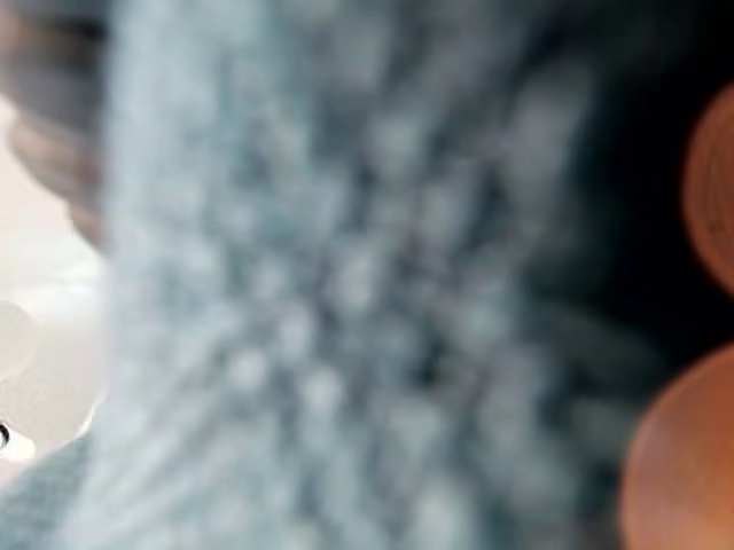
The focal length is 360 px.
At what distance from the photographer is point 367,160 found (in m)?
0.063

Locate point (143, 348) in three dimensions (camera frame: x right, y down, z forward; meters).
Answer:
(-0.046, 0.013, 0.081)

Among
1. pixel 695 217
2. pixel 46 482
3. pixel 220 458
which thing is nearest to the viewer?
pixel 695 217

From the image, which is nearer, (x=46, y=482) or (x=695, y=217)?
(x=695, y=217)

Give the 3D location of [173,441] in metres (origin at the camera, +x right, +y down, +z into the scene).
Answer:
(-0.036, 0.030, 0.073)

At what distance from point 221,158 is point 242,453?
0.058 meters

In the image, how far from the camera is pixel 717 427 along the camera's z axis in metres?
0.043

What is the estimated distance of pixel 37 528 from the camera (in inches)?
3.45

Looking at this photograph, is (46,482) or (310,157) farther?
(46,482)

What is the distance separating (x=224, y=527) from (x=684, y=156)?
0.090 m

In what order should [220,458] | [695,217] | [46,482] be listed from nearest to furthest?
[695,217]
[220,458]
[46,482]

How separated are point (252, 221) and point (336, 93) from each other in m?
0.029

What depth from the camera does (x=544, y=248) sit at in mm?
56

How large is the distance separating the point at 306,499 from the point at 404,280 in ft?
0.136

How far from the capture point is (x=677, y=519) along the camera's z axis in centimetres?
4.2

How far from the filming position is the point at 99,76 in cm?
7.6

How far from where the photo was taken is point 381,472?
0.061 meters

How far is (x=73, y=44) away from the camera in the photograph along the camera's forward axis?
0.073m

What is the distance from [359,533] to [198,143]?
78mm

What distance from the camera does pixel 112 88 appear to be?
0.249ft

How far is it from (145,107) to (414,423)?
8.2 cm

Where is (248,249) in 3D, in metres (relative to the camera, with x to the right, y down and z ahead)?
(-0.021, -0.009, 0.074)
